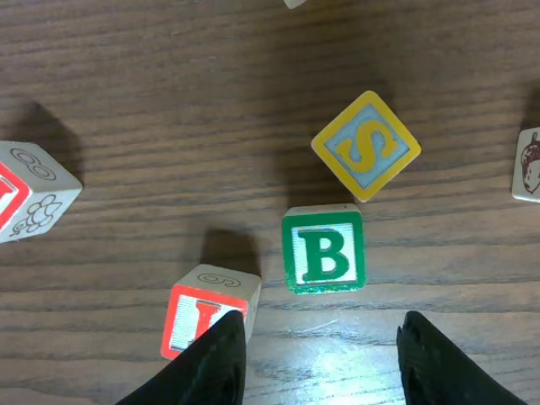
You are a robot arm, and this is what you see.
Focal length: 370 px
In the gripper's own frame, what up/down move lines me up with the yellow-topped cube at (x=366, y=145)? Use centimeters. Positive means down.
-3.3
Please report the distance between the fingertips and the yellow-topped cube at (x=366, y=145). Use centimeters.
6.6
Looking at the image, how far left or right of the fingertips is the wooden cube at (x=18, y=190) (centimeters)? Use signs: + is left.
+11.2
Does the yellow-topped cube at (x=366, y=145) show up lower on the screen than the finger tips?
no
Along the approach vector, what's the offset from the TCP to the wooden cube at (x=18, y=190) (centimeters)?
5.2
